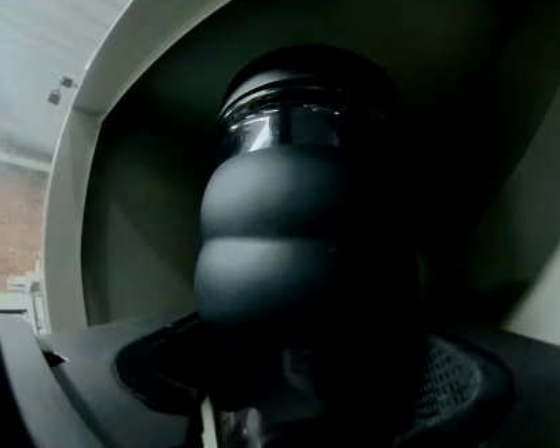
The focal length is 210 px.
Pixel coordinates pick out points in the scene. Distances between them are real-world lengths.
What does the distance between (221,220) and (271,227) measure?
22mm

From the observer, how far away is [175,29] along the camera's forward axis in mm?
64

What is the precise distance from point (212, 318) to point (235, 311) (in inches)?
0.57

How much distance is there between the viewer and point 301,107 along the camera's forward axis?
0.08 meters

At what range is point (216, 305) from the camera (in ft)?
0.27

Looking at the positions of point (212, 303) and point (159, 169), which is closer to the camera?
point (212, 303)

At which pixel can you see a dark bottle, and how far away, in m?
[305, 209], 0.070 m

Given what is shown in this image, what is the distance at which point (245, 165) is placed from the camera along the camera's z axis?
3.12 inches

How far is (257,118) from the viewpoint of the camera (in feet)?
0.28

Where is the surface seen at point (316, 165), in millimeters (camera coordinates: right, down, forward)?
(13, -20, 70)

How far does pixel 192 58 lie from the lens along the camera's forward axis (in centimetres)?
7.9

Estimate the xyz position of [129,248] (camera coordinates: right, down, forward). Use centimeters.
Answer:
(-10.3, 1.8, 13.0)

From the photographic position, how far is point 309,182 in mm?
70

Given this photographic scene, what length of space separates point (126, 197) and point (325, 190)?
0.14 m

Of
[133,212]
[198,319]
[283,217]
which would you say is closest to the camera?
[283,217]

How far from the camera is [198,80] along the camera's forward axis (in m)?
0.09
